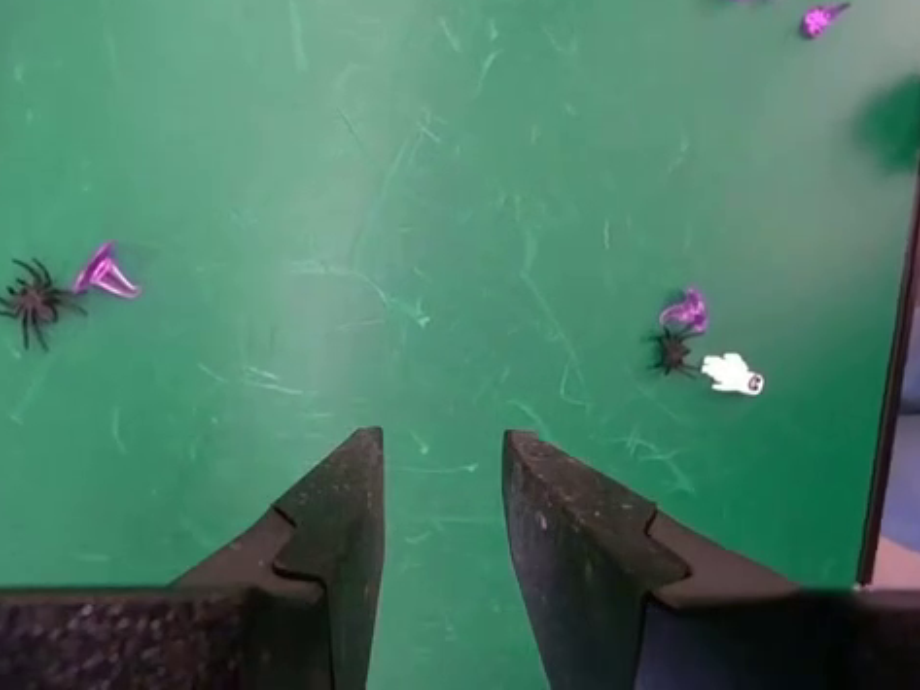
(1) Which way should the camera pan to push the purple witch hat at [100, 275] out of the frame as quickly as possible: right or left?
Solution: right
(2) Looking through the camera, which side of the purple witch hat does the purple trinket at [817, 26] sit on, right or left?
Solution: right
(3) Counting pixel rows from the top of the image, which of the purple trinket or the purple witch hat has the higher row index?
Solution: the purple witch hat
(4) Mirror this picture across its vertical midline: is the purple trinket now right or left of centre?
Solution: left
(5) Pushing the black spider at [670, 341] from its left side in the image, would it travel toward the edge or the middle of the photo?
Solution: the edge
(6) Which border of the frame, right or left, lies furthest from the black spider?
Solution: left
